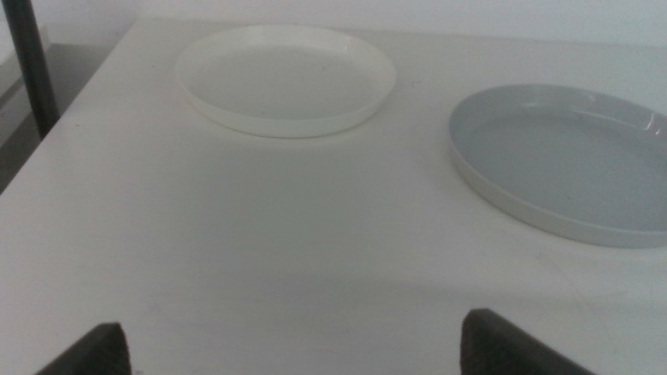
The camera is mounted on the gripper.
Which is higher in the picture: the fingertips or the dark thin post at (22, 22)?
The dark thin post at (22, 22).
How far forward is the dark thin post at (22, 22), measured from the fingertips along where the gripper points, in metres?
0.289m.
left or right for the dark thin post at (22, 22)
Left.
